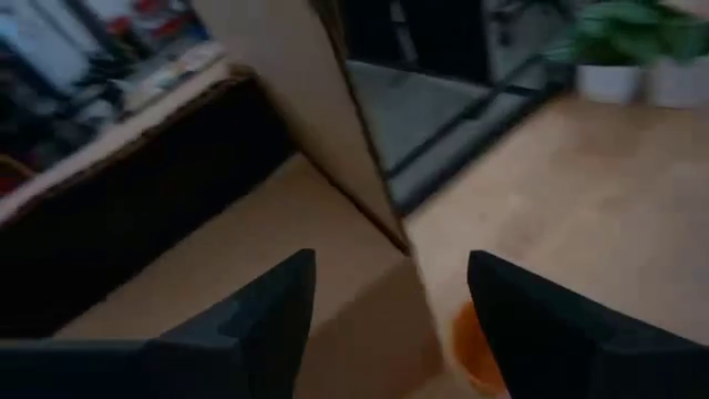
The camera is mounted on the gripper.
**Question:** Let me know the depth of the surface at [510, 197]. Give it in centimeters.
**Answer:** 51.2 centimeters, roughly.

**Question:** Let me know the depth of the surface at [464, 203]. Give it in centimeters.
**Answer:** 53.4 centimeters, roughly.

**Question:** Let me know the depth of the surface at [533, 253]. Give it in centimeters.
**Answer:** 43.6 centimeters, roughly.

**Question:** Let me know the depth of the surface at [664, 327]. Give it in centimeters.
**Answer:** 33.4 centimeters, roughly.

